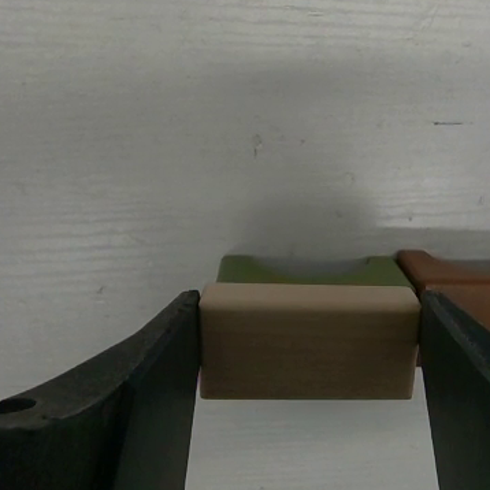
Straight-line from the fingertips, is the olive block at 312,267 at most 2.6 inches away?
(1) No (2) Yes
2

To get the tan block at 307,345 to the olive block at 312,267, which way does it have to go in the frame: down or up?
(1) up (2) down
1

